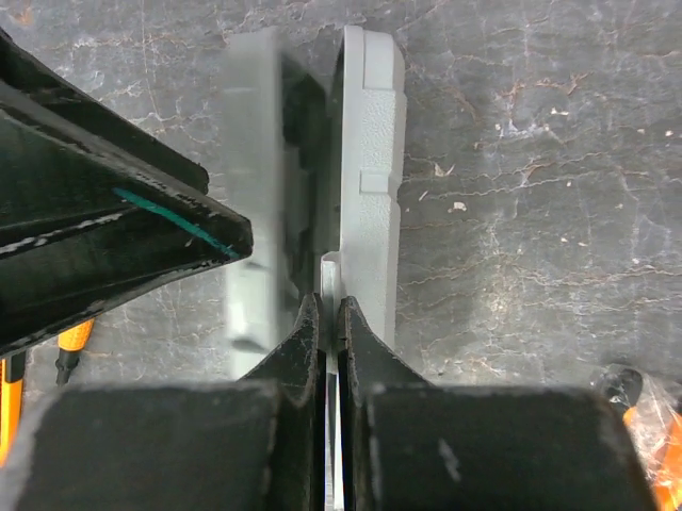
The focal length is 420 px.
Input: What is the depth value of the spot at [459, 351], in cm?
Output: 27.3 cm
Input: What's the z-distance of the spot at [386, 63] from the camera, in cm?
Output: 14.6 cm
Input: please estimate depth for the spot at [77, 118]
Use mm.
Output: 148 mm
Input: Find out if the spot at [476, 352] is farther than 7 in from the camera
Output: yes
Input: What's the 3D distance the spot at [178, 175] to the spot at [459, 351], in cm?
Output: 20.1 cm
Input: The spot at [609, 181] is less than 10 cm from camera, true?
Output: no
